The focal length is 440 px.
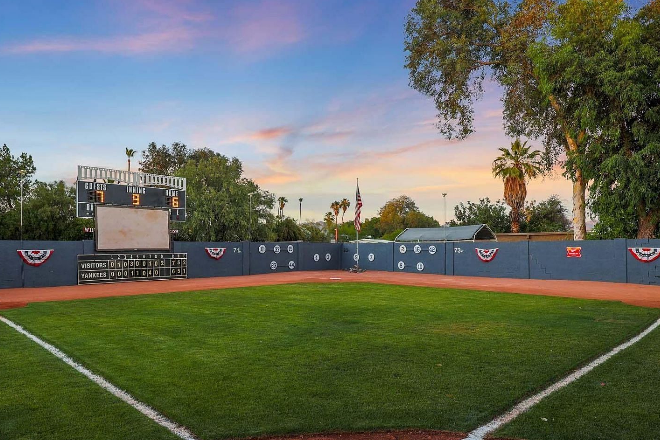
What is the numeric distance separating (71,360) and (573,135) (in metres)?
25.3

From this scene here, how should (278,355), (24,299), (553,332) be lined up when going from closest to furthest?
(278,355) < (553,332) < (24,299)

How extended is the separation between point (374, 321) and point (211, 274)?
17.9m

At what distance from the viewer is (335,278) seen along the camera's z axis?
23.7 meters

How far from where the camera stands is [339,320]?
32.1ft

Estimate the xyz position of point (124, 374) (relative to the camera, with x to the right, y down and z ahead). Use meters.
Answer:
(-2.63, 1.99, 5.54)

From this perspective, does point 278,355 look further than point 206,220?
No

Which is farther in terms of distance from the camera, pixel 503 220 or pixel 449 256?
pixel 503 220

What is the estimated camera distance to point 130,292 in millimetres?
16652

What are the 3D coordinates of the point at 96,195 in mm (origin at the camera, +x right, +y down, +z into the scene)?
(-9944, -1008, 18817)

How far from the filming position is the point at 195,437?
373 cm

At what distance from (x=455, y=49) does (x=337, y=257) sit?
52.2ft

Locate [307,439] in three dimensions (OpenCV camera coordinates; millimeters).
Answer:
(-198, 1918, 3765)

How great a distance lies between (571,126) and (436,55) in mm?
9395

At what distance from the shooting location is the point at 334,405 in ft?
14.7

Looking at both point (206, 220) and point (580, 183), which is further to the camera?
point (206, 220)

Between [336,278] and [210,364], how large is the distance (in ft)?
55.9

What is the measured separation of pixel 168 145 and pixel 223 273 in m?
39.1

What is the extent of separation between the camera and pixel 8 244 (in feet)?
62.0

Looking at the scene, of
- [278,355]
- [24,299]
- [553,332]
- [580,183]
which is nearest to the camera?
[278,355]

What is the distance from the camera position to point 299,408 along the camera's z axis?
441cm

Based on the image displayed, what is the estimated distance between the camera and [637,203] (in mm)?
21524

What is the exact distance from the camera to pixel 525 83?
27265 mm
